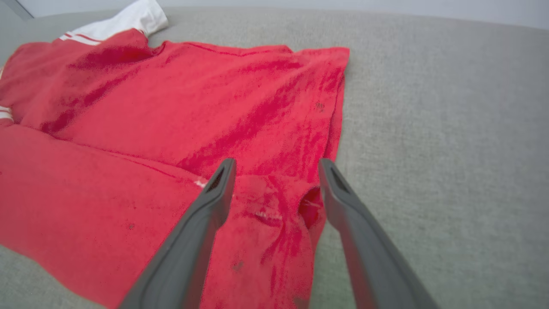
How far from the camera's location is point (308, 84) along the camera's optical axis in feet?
0.561

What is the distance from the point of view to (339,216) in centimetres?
7.8

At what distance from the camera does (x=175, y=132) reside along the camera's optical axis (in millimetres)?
165

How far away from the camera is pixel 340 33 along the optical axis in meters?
0.225

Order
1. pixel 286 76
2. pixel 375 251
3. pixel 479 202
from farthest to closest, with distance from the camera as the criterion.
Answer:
pixel 286 76 → pixel 479 202 → pixel 375 251

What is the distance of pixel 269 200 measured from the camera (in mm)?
125

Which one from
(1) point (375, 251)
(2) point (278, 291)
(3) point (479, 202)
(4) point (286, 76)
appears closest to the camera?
(1) point (375, 251)

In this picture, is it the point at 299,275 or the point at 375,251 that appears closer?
the point at 375,251

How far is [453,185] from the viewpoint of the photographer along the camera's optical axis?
127 mm

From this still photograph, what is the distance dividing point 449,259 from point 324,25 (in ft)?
0.796

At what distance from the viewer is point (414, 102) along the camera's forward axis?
16.2cm

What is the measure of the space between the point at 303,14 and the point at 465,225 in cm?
26.9

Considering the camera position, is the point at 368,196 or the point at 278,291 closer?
the point at 278,291

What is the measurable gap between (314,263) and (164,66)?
0.223 meters

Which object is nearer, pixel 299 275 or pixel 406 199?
pixel 299 275

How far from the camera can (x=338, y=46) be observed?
19.0 centimetres

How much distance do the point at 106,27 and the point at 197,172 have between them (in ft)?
0.899

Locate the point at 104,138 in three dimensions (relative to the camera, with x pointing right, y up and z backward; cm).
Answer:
(-14.1, 1.0, -17.1)

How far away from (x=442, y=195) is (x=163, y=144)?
0.195m

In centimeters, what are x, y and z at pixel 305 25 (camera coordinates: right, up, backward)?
(3.8, 14.7, -24.1)

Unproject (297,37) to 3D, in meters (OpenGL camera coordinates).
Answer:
(0.026, 0.122, -0.224)

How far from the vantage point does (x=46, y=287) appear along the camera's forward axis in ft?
0.405

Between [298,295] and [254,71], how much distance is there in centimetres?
17.4
